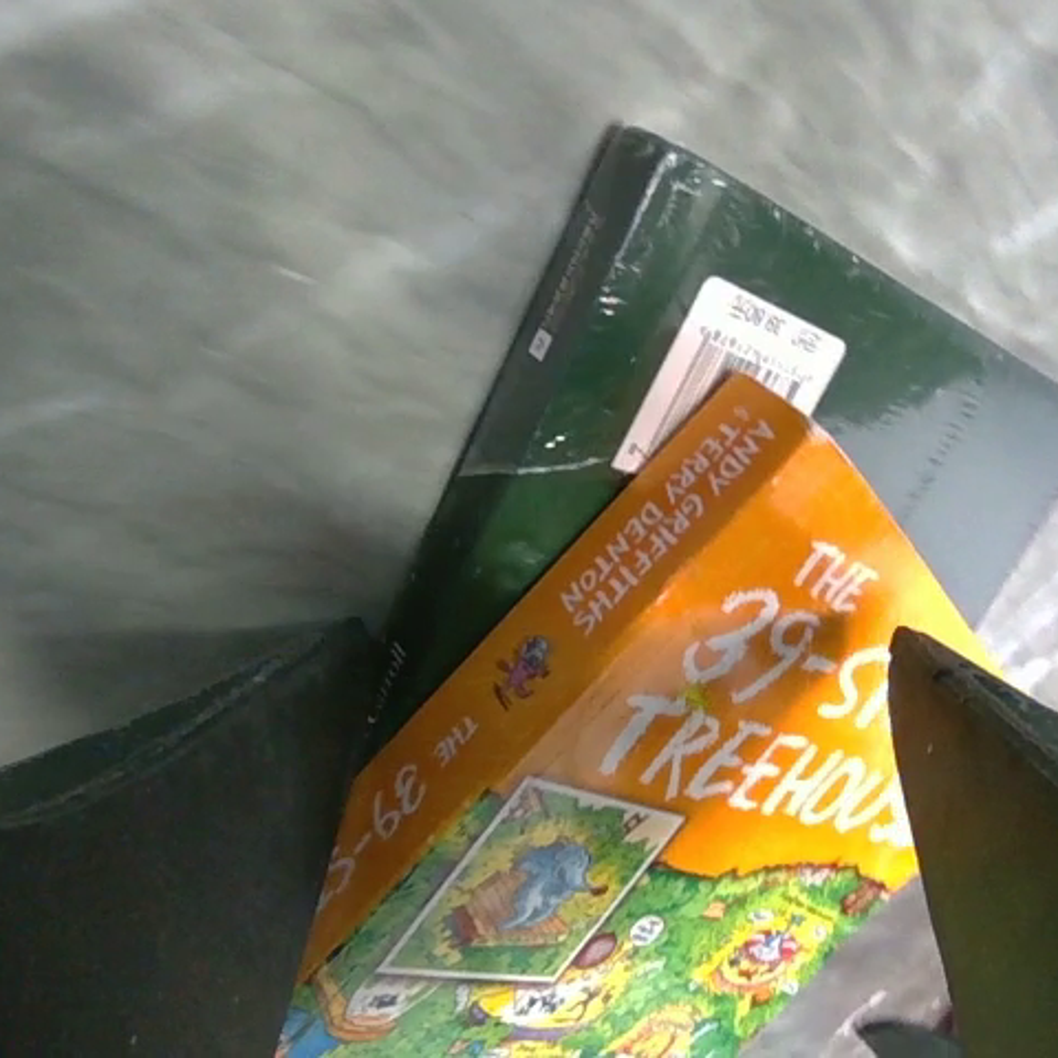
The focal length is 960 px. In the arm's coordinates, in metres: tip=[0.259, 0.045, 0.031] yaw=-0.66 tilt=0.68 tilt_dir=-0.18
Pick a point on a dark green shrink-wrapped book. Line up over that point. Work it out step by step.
Dark green shrink-wrapped book: at (697, 287)
Where the gripper would land: (626, 646)
Offset right in the picture: about 0.021 m
Offset up in the picture: about 0.050 m
Picture right, in the arm's axes = (cos(yaw), sin(yaw)) = (cos(-0.66), sin(-0.66)) = (0.790, -0.613)
Picture up, in the arm's axes = (-sin(yaw), cos(yaw)) = (0.613, 0.790)
Move = offset right * picture right + offset up * picture up = 0.021 * (0.790, -0.613) + 0.050 * (0.613, 0.790) = (0.047, 0.027) m
New position = tip + move = (0.259, 0.045) + (0.047, 0.027) = (0.306, 0.072) m
Length of the move = sqrt(0.047^2 + 0.027^2) = 0.054 m
Lined up before moving (within 0.02 m)? 0.054 >= 0.02, so no
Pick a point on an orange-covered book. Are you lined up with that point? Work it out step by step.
Orange-covered book: at (624, 843)
Where the gripper would land: (626, 646)
Offset right in the picture: about -0.007 m
Offset up in the picture: about -0.031 m
Picture right, in the arm's axes = (cos(yaw), sin(yaw)) = (cos(-0.66), sin(-0.66)) = (0.790, -0.613)
Picture up, in the arm's axes = (-sin(yaw), cos(yaw)) = (0.613, 0.790)
Move = offset right * picture right + offset up * picture up = -0.007 * (0.790, -0.613) + (-0.031) * (0.613, 0.790) = (-0.025, -0.020) m
New position = tip + move = (0.259, 0.045) + (-0.025, -0.020) = (0.234, 0.025) m
Length of the move = sqrt((-0.025)^2 + (-0.020)^2) = 0.032 m
Lined up (within 0.02 m)? 0.032 >= 0.02, so no
